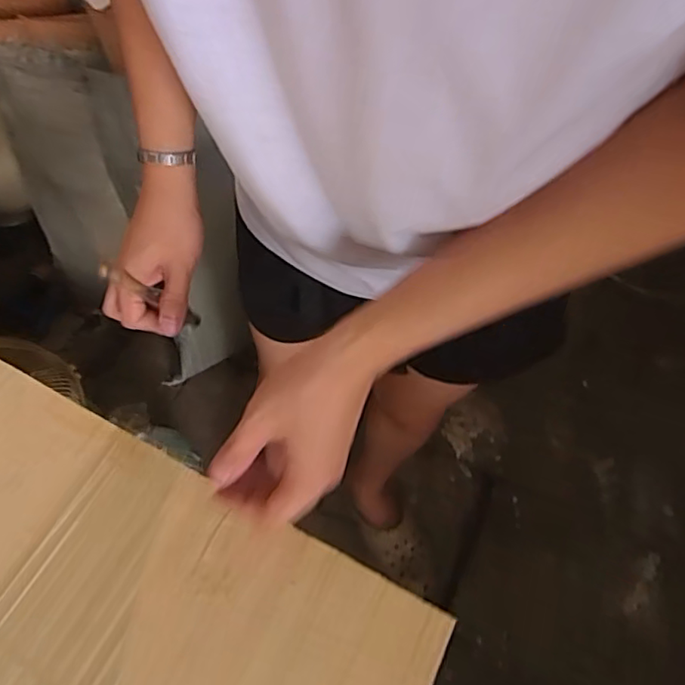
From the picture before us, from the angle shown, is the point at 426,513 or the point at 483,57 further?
the point at 426,513

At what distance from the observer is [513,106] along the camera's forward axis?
0.757 feet

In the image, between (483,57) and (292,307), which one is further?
(292,307)

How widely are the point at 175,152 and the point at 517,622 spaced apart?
1013mm

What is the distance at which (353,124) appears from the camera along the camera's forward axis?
275 mm

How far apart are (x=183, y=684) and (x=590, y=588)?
92.3 cm

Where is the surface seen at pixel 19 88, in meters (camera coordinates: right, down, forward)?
(-0.578, -0.455, 0.976)

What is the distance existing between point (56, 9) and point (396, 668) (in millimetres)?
1099

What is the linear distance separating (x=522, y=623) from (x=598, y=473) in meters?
0.319

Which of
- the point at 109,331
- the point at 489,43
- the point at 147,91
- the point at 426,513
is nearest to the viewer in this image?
the point at 489,43

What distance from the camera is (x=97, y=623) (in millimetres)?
398

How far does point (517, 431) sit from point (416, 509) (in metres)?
0.273

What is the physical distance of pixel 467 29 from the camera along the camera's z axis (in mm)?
205

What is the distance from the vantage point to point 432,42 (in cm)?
21.3

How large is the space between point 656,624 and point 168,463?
95.5cm

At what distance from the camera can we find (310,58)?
0.845ft

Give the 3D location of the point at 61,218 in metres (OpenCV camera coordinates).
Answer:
(-0.576, -0.255, 1.138)

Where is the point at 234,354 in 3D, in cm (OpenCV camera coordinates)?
(-24.8, 2.5, 131.3)

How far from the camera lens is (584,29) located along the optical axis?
19.4cm

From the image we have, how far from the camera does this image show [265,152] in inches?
13.12

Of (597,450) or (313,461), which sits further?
(597,450)

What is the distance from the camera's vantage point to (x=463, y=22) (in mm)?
204

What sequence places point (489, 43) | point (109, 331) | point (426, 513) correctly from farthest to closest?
point (109, 331) → point (426, 513) → point (489, 43)
